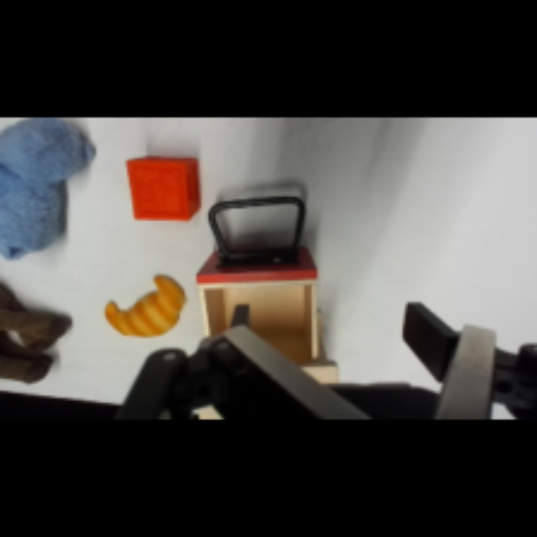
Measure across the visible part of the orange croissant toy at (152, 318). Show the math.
True span ≈ 5.4 cm
Endpoints: (141, 299), (162, 334)
Apparent span = √((162 - 141)² + (334 - 299)²) = 41 px
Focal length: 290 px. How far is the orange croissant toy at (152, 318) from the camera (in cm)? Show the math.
Depth = focal length × true span / apparent span = 290 × 5.4 / 41 = 38.2 cm
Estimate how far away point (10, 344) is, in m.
0.417
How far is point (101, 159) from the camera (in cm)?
31.7
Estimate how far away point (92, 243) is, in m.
0.356
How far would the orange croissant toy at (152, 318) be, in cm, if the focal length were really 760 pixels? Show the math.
Depth = focal length × true span / apparent span = 760 × 5.4 / 41 = 100.1 cm
